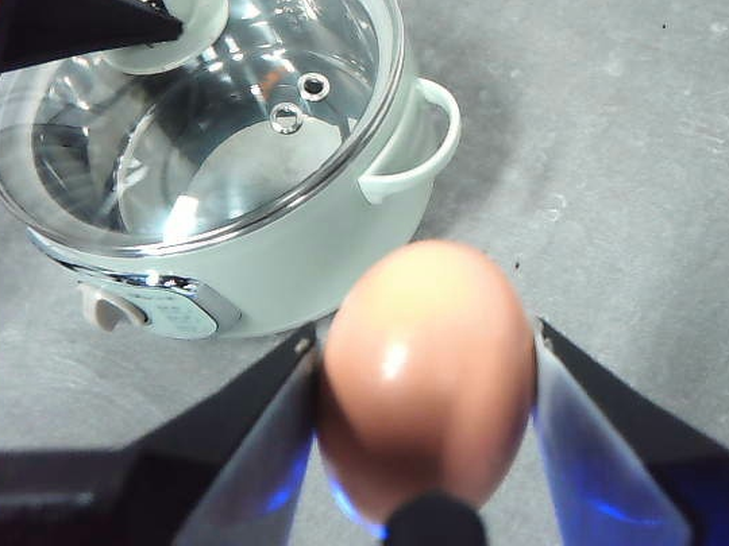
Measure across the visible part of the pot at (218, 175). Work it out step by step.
Real span: about 22.1 cm
Opposite edges: (52, 256), (398, 13)
Span in the image = sqrt((398 - 52)^2 + (256 - 13)^2) = 423 px
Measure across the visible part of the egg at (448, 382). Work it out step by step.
Real span: about 4.0 cm
Opposite edges: (320, 382), (533, 382)
Span in the image = 533 - 320 = 213 px
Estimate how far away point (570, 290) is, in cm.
38.9
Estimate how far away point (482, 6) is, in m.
0.524
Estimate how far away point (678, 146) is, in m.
0.429
